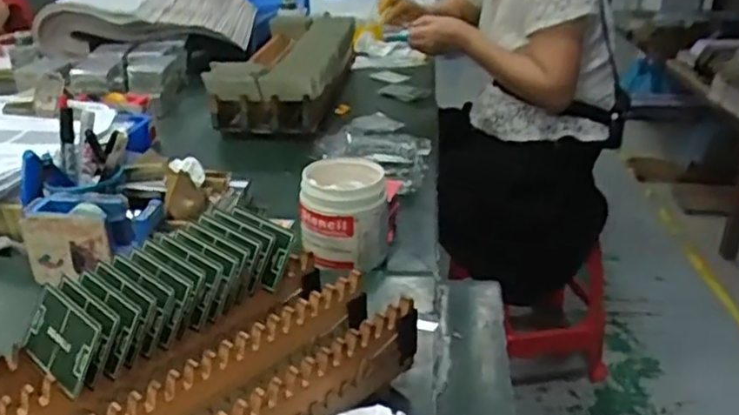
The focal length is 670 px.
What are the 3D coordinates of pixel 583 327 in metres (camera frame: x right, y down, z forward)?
(0.489, 0.274, 1.554)

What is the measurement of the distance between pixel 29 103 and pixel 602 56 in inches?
43.92

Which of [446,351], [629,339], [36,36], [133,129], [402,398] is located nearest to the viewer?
[402,398]

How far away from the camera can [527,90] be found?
155.6cm

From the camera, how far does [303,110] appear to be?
3.504ft

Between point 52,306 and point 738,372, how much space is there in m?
1.729

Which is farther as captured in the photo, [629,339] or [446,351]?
[629,339]

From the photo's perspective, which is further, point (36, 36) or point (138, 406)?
point (36, 36)

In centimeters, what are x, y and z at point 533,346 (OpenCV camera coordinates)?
(38.4, 32.7, 159.3)

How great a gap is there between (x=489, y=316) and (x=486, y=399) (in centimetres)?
10.7

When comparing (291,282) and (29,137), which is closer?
(291,282)

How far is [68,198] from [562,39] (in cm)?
99.4

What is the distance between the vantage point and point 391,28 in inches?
57.97

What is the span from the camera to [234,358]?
46.6cm

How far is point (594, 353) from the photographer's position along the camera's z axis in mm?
1626

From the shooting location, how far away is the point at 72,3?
1342 millimetres

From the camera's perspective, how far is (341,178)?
734 mm

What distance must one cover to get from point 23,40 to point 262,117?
23.47 inches

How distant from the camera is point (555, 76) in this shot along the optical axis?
1478mm

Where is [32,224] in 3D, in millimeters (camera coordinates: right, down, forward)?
(-325, 16, 640)

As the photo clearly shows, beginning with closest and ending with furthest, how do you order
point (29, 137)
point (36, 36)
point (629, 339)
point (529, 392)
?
point (29, 137)
point (36, 36)
point (529, 392)
point (629, 339)

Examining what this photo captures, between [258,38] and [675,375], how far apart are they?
132.1cm

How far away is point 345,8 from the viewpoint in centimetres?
199.8
